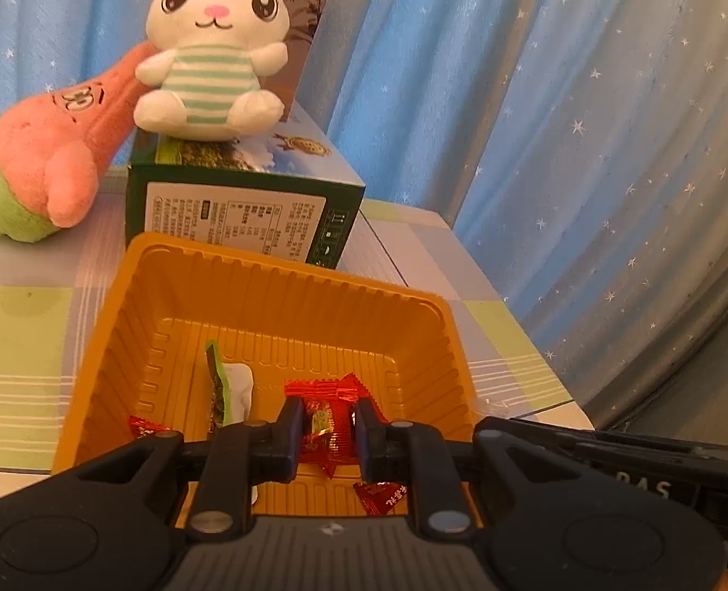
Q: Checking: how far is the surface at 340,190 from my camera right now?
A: 34.4 cm.
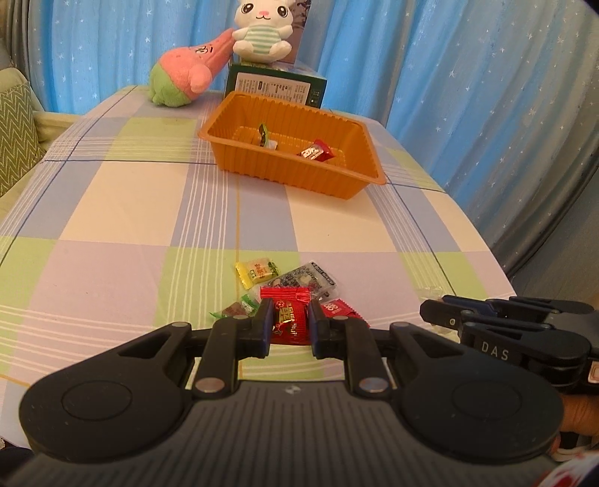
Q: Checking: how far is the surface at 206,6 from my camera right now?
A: 64.2 cm.
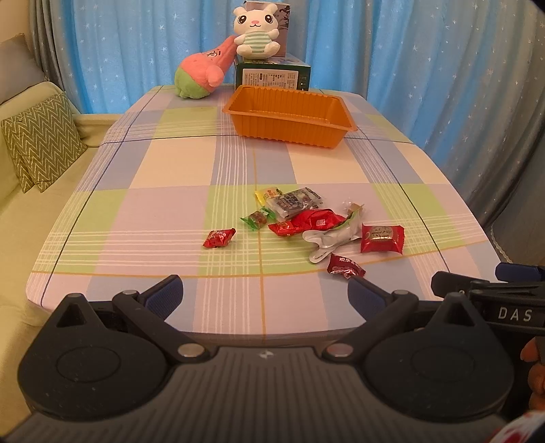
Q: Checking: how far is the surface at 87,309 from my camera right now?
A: 7.0 cm.
